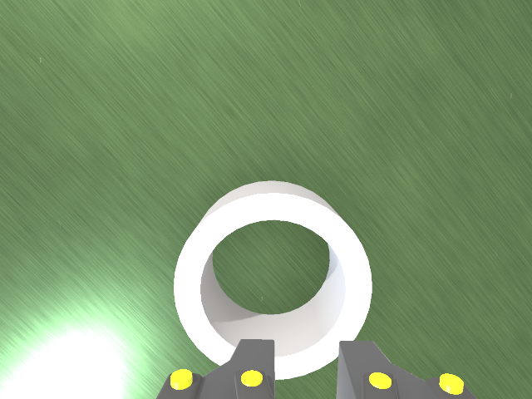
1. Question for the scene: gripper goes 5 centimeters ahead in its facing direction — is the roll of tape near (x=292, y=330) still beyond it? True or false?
true
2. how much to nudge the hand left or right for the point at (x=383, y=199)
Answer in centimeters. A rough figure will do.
That's 6 centimeters to the right.
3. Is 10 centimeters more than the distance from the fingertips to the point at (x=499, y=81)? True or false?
false
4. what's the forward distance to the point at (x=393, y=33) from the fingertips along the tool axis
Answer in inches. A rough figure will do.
It's 6 inches.
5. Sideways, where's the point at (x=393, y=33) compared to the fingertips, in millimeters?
From here, 62 millimeters to the right.
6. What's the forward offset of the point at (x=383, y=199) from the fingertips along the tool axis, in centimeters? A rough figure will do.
Roughly 14 centimeters ahead of the tips.
